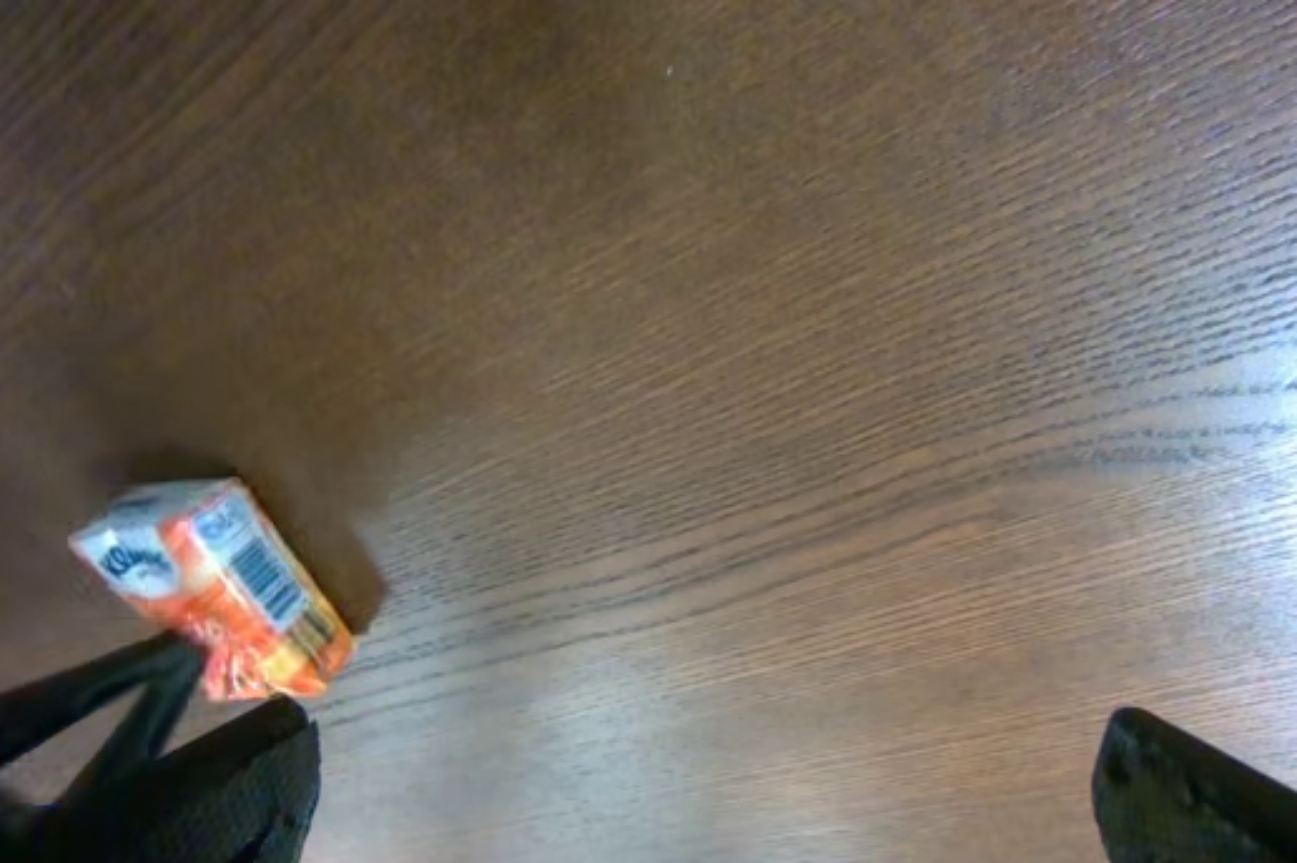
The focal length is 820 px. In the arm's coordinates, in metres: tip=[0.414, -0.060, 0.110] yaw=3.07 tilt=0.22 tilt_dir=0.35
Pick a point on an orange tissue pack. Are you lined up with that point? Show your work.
Orange tissue pack: pixel (184, 548)
Spot straight below the gripper: (803, 358)
Error right in the picture ≈ -0.176 m
Error up in the picture ≈ -0.066 m
Picture right, in the arm's axes = (cos(yaw), sin(yaw)) = (cos(3.07), sin(3.07)) = (-0.997, 0.072)
Picture up, in the arm's axes = (-sin(yaw), cos(yaw)) = (-0.072, -0.997)
Move = error right × picture right + error up × picture up = -0.176 × (-0.997, 0.072) + (-0.066) × (-0.072, -0.997) = (0.180, 0.053) m
Goal = tip + move = (0.414, -0.060) + (0.180, 0.053) = (0.594, -0.007) m
Length of the move = √(0.180² + 0.053²) = 0.188 m
Lined up (within 0.02 m)? 0.188 ≥ 0.02, so no
